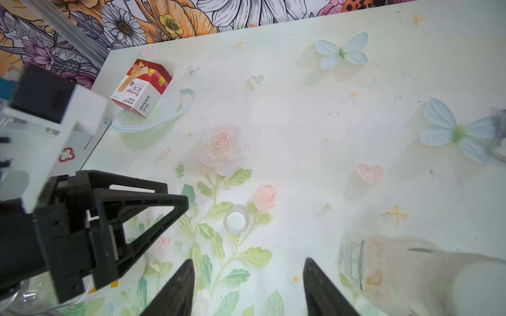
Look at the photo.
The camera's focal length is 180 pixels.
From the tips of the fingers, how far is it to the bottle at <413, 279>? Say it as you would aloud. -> Ten centimetres
